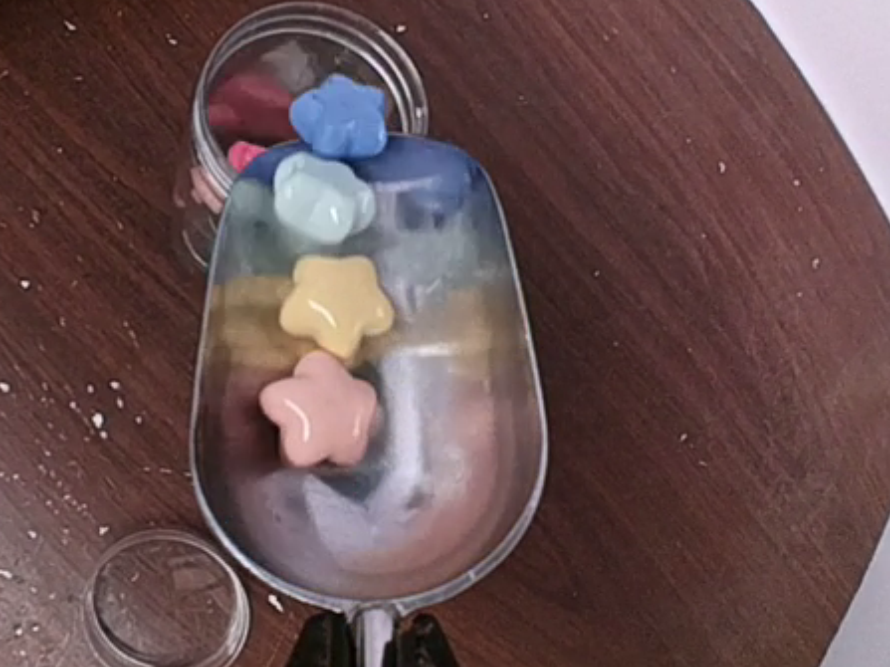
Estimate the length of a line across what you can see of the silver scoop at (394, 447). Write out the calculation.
Physical span ≈ 5.7 cm
Edges: (192, 465), (547, 434)
Span in pixels = √((547 - 192)² + (465 - 434)²) = 356 px
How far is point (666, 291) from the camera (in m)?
0.350
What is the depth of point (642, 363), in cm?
33.7
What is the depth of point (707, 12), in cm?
41.1
